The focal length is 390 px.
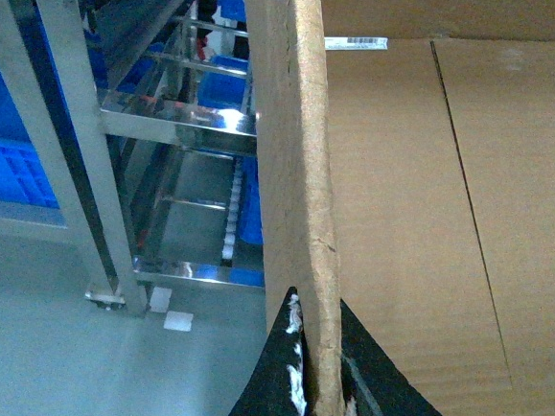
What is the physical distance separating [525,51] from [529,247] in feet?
0.563

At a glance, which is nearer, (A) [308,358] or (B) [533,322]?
(A) [308,358]

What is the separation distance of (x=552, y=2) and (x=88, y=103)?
429mm

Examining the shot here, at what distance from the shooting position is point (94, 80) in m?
0.398

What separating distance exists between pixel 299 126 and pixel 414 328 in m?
0.209

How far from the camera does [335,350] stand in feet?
0.235

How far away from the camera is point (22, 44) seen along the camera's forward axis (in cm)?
37.2

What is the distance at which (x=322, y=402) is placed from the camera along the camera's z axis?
70 millimetres

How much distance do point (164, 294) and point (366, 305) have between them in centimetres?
80.6

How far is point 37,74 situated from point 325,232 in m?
0.439

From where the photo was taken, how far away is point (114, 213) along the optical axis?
585mm

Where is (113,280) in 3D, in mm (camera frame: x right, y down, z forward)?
(-346, 153, 815)

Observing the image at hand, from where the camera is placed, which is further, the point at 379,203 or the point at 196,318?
the point at 196,318

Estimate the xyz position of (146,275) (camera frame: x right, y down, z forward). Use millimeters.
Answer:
(-251, 130, 742)

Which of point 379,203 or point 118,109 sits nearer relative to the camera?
point 379,203

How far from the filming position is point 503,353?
248 mm

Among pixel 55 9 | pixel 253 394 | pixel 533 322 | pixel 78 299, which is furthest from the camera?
pixel 78 299

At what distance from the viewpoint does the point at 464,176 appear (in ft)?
0.940

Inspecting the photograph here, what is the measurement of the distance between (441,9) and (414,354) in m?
0.248

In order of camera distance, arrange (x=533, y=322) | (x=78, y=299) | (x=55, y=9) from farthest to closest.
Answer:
(x=78, y=299), (x=55, y=9), (x=533, y=322)

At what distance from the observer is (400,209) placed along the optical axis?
274 mm

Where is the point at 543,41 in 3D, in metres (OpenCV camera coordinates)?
(0.226, -0.142, 0.332)

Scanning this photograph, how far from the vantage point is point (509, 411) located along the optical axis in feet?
0.773
